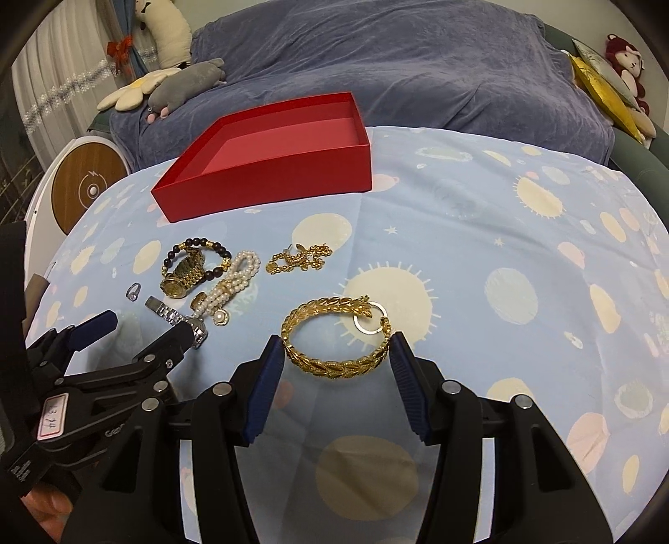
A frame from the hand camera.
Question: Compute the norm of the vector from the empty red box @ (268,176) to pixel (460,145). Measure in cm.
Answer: 25.0 cm

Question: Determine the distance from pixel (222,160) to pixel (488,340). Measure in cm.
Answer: 40.0 cm

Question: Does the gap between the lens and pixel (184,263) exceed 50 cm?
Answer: No

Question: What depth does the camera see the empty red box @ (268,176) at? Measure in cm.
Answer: 22.1 cm

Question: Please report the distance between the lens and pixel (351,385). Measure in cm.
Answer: 13.4 cm

